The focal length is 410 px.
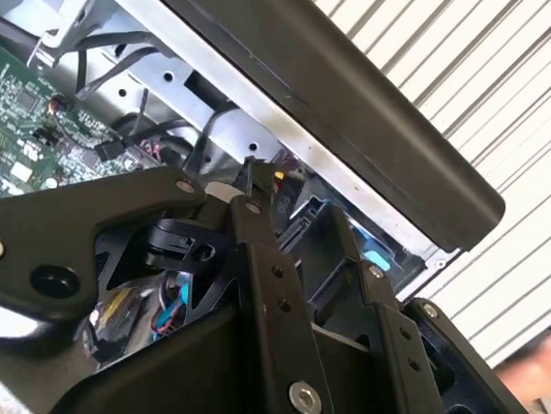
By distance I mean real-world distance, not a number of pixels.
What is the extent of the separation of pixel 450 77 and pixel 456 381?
296 mm

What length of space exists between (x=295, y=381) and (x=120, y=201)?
0.175 feet

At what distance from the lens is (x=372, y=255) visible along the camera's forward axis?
0.676 feet

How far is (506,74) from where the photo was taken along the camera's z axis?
1.097 feet

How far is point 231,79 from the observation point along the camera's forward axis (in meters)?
0.163

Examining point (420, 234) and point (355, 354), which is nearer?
point (355, 354)

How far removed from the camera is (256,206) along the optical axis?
121 millimetres

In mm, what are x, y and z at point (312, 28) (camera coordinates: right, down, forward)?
(14, -69, 160)

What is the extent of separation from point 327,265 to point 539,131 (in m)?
0.319

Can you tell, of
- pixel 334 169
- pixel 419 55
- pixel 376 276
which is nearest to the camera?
pixel 376 276

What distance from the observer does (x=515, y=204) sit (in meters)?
0.376

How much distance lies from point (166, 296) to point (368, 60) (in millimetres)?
203

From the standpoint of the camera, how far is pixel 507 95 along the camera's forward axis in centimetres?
34.1

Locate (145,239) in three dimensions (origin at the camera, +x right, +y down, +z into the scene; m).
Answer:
(-0.032, 0.008, 0.099)

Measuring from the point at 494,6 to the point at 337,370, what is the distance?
0.336m

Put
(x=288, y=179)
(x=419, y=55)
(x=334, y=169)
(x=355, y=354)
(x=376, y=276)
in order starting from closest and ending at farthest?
1. (x=355, y=354)
2. (x=376, y=276)
3. (x=288, y=179)
4. (x=334, y=169)
5. (x=419, y=55)

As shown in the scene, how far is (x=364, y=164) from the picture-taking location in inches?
7.06

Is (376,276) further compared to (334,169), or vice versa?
(334,169)

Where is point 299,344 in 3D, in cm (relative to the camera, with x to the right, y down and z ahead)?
(0.4, 2.5, 7.3)

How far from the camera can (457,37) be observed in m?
0.323

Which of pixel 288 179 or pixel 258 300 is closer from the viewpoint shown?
pixel 258 300

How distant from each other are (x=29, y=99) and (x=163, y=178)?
261mm

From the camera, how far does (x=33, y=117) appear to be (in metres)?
0.308
